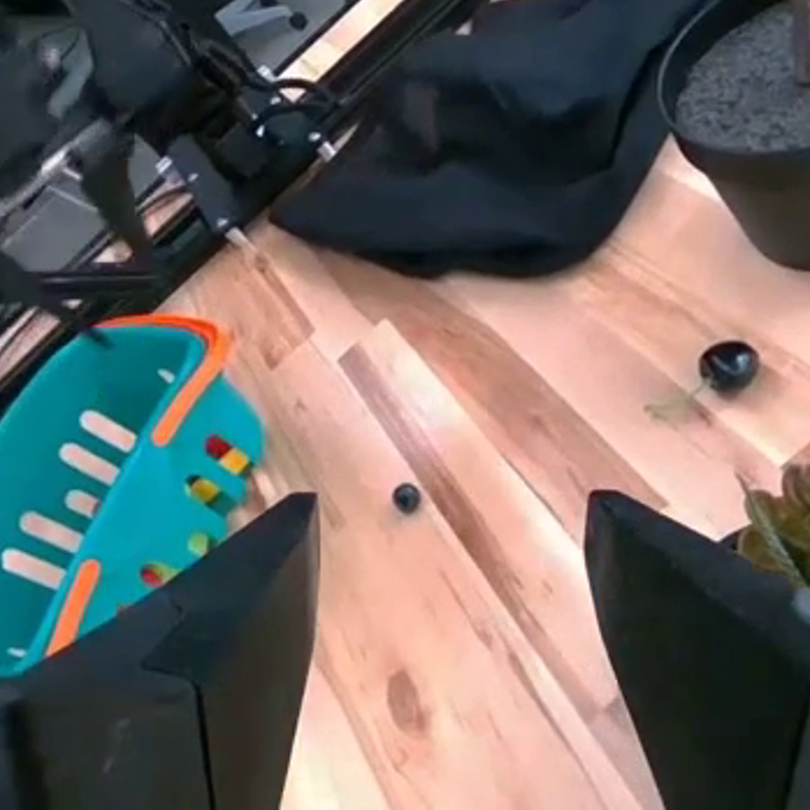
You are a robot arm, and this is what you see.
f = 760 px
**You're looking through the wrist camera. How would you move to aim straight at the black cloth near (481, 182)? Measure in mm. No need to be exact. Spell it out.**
forty-seven millimetres to the right / thirteen millimetres up

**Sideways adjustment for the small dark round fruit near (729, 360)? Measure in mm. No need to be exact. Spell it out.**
one hundred forty-two millimetres to the right

